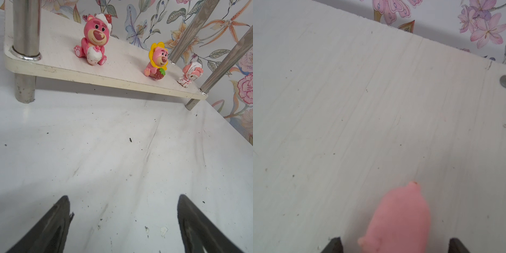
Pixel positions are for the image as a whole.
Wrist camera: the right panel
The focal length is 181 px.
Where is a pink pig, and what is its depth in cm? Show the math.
Position in the image: (398, 238)
Edge pixels: (359, 238), (427, 240)
Apparent span = √((427 - 359)² + (240 - 238)²) = 68 px
Real span ≈ 3.1 cm
Distance = focal length · real span / apparent span = 181 · 3.1 / 68 = 8.3 cm
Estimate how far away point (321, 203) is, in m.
0.11
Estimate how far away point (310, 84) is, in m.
0.14
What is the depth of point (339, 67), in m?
0.15
